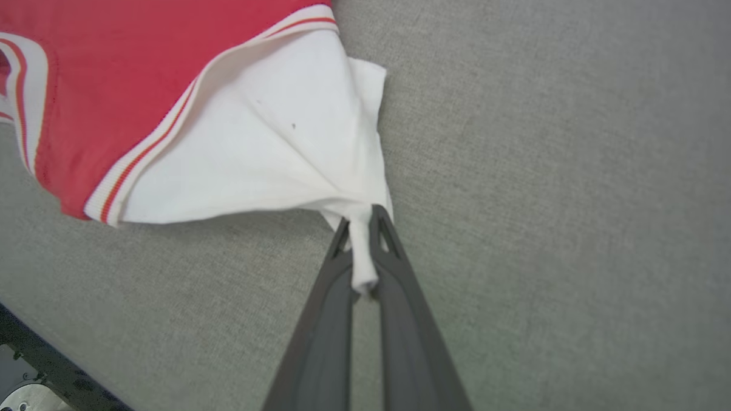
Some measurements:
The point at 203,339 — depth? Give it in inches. 5.4
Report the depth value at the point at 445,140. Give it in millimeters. 156
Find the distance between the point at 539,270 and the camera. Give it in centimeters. 13.9
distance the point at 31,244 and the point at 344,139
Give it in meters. 0.181
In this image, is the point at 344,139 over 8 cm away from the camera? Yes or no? Yes
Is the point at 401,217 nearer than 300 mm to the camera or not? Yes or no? Yes
